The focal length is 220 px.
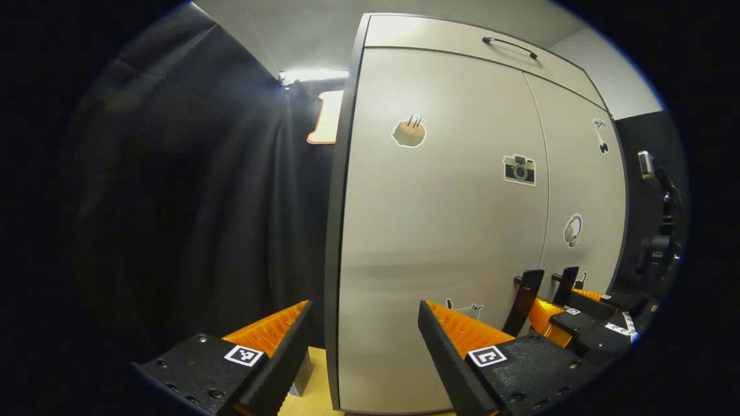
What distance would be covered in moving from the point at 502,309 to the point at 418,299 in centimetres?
11.9

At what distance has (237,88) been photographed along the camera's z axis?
0.48m

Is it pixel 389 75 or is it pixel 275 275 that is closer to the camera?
pixel 389 75

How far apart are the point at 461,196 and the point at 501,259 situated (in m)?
0.10

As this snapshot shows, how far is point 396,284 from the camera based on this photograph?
22.3 cm

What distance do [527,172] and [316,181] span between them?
2.037 ft

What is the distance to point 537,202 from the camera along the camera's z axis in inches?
8.01

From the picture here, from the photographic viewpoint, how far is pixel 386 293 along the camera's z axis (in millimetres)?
224

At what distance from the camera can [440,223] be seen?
220 mm

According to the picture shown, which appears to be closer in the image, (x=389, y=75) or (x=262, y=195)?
(x=389, y=75)

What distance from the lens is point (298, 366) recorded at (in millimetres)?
85

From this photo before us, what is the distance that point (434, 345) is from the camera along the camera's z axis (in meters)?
0.10

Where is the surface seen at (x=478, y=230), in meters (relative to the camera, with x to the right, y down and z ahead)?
(0.121, 0.028, 0.215)

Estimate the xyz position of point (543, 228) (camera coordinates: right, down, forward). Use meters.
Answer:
(0.216, 0.028, 0.200)

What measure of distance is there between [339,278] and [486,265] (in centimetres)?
17.1

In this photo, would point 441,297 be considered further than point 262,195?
No

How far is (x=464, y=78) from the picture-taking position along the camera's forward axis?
0.22 meters
